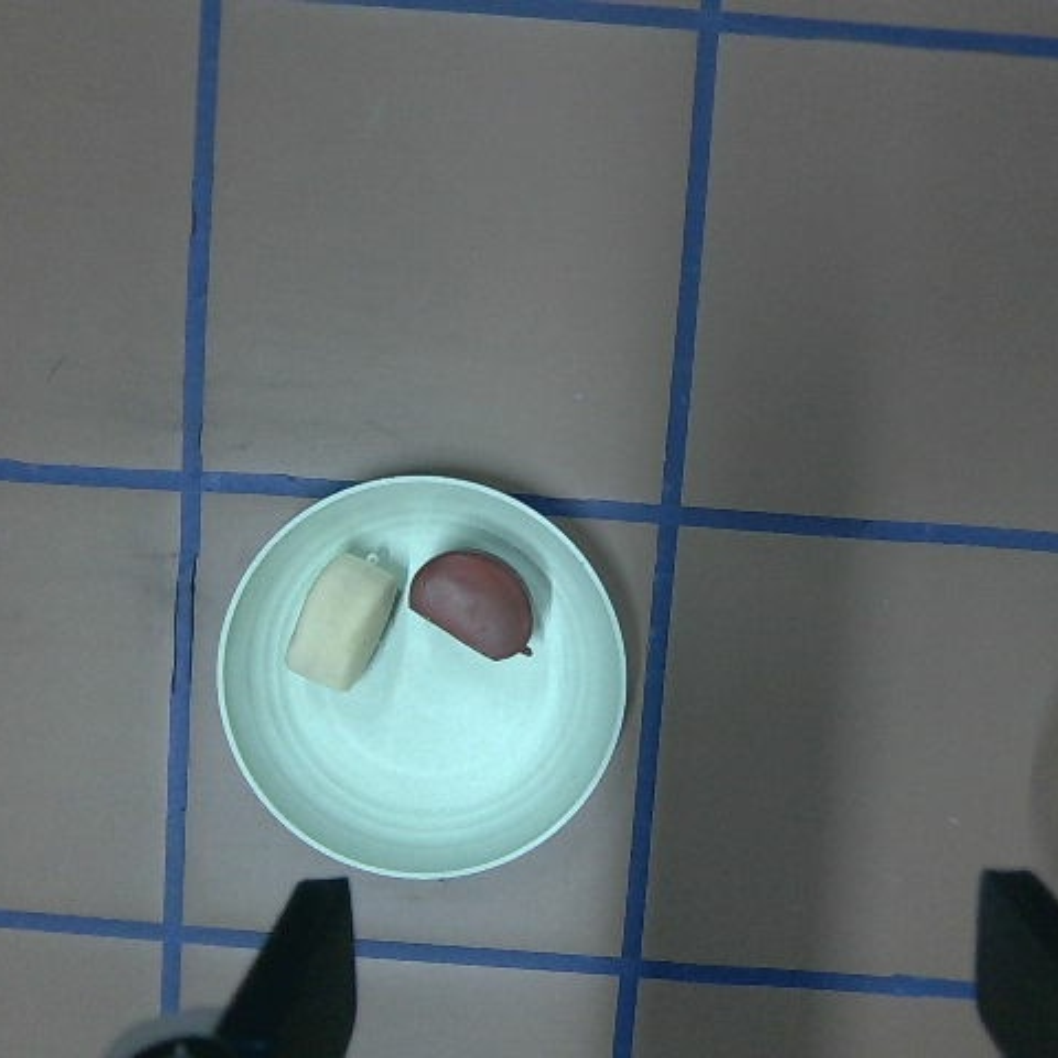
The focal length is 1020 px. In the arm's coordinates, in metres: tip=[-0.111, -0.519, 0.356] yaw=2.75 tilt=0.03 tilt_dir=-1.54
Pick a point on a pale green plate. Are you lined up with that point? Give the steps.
Pale green plate: pixel (422, 818)
Going straight down, the gripper lands at: (613, 596)
Gap right in the image ≈ -0.100 m
Gap up in the image ≈ -0.118 m
Image right, in the arm's axes = (cos(yaw), sin(yaw)) = (cos(2.75), sin(2.75)) = (-0.924, 0.382)
Image up, in the arm's axes = (-sin(yaw), cos(yaw)) = (-0.382, -0.924)
Move = gap right · image right + gap up · image up = -0.100 · (-0.924, 0.382) + (-0.118) · (-0.382, -0.924) = (0.137, 0.071) m
Target = tip + move = (-0.111, -0.519) + (0.137, 0.071) = (0.026, -0.448) m
Distance to move = √(0.137² + 0.071²) = 0.154 m
Lined up (within 0.02 m)? 0.154 ≥ 0.02, so no
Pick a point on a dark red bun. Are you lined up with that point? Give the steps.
Dark red bun: pixel (474, 607)
Going straight down, the gripper lands at: (613, 596)
Gap right in the image ≈ -0.066 m
Gap up in the image ≈ -0.002 m
Image right, in the arm's axes = (cos(yaw), sin(yaw)) = (cos(2.75), sin(2.75)) = (-0.924, 0.382)
Image up, in the arm's axes = (-sin(yaw), cos(yaw)) = (-0.382, -0.924)
Move = gap right · image right + gap up · image up = -0.066 · (-0.924, 0.382) + (-0.002) · (-0.382, -0.924) = (0.062, -0.023) m
Target = tip + move = (-0.111, -0.519) + (0.062, -0.023) = (-0.049, -0.542) m
Distance to move = √(0.062² + (-0.023)²) = 0.066 m
Lined up (within 0.02 m)? 0.066 ≥ 0.02, so no
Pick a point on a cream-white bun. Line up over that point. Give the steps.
Cream-white bun: pixel (342, 620)
Going straight down, the gripper lands at: (613, 596)
Gap right in the image ≈ -0.127 m
Gap up in the image ≈ -0.008 m
Image right, in the arm's axes = (cos(yaw), sin(yaw)) = (cos(2.75), sin(2.75)) = (-0.924, 0.382)
Image up, in the arm's axes = (-sin(yaw), cos(yaw)) = (-0.382, -0.924)
Move = gap right · image right + gap up · image up = -0.127 · (-0.924, 0.382) + (-0.008) · (-0.382, -0.924) = (0.120, -0.041) m
Target = tip + move = (-0.111, -0.519) + (0.120, -0.041) = (0.009, -0.560) m
Distance to move = √(0.120² + (-0.041)²) = 0.127 m
Lined up before the move (within 0.02 m)? 0.127 ≥ 0.02, so no
